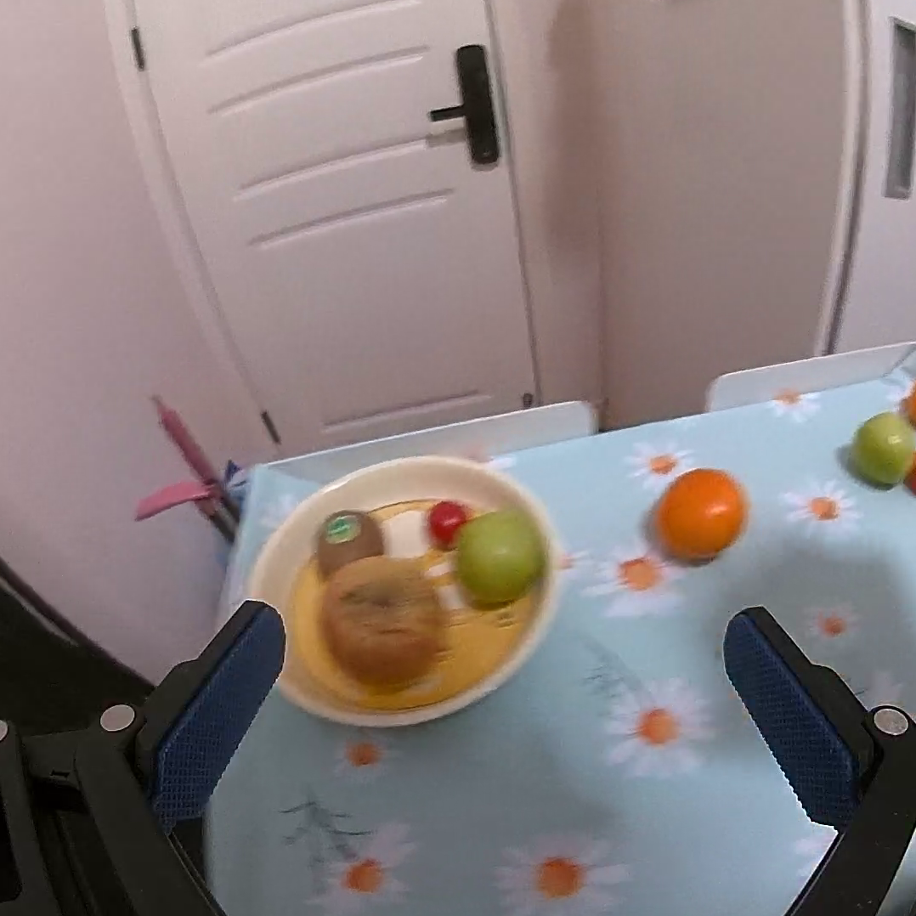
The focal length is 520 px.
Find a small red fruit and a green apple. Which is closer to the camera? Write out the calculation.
Small red fruit: pixel (437, 526), depth ≈ 33.4 cm
Green apple: pixel (499, 553), depth ≈ 28.4 cm
Comparison: 28.4 < 33.4
Closer to the camera: green apple
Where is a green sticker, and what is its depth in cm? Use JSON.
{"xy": [342, 530], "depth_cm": 31.7}
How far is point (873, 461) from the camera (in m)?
0.325
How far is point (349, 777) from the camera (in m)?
0.238
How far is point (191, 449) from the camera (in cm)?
46.5
